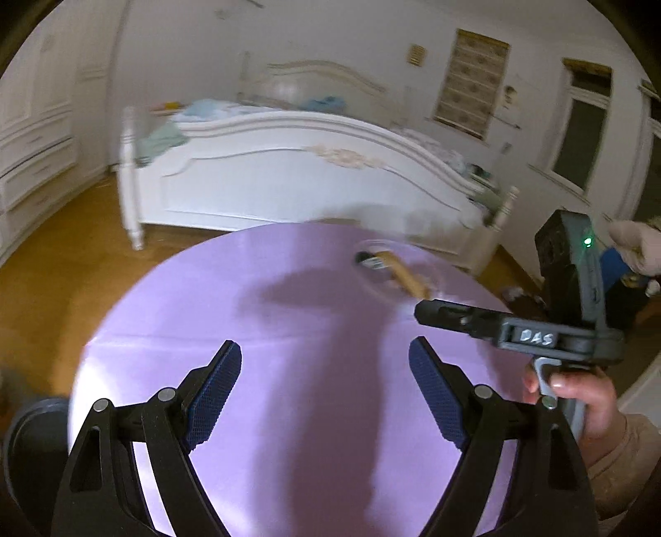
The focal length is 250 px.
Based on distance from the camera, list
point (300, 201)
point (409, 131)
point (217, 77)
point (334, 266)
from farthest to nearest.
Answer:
point (217, 77), point (409, 131), point (300, 201), point (334, 266)

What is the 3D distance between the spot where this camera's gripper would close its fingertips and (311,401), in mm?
87

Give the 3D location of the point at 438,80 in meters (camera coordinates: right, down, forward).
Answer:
(1.375, -2.339, 2.138)

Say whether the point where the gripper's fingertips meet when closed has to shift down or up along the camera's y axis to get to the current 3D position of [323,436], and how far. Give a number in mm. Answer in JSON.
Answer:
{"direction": "down", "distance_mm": 86}

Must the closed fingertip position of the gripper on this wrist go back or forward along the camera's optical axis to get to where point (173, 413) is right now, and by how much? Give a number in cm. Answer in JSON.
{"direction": "back", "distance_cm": 6.6}

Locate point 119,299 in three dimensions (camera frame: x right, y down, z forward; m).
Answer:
(-0.854, 0.096, 0.808)

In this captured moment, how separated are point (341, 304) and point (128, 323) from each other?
22.5cm

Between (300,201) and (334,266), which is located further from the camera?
(300,201)

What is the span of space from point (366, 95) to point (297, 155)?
222.3 centimetres

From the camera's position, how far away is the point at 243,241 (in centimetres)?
32.1

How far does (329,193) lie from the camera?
1.041 meters

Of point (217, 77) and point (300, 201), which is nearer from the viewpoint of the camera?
point (300, 201)

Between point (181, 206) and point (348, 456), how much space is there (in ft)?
3.786

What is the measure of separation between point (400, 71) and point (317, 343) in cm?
321.3

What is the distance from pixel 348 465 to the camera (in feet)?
0.488

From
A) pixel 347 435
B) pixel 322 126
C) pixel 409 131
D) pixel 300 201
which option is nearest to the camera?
pixel 347 435

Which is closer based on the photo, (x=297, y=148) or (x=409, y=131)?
(x=297, y=148)

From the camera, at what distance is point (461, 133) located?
224.3 cm

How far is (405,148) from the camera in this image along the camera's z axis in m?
0.893

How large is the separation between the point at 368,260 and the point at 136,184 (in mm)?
1119

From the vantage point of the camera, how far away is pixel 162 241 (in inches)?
45.67

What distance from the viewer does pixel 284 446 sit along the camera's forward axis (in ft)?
0.497

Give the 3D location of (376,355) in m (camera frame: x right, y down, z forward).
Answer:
(0.052, 0.078, 0.240)

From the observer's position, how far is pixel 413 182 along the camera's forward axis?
1.020m

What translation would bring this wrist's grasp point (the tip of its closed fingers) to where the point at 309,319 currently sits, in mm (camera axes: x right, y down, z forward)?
(-14, 9, 128)

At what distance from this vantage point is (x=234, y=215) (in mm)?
1060

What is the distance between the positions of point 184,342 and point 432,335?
0.267 meters
